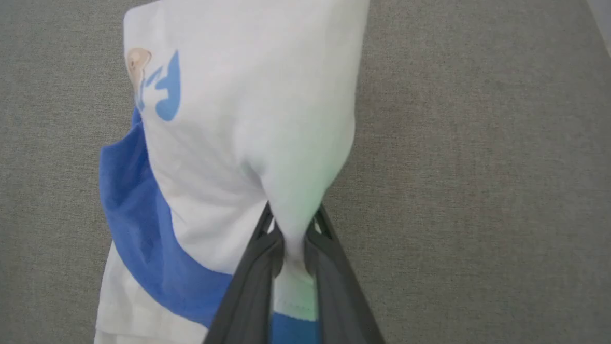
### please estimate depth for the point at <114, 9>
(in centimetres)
Close to 21.8 cm.

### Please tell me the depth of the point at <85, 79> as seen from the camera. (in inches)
7.6 in from the camera.

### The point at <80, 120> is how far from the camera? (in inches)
Estimated at 7.2 in.

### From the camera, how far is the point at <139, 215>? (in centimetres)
Maybe 14.2 cm.

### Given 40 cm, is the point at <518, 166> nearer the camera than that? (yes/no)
yes

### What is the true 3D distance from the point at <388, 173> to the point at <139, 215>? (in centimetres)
My estimate is 15.9 cm.

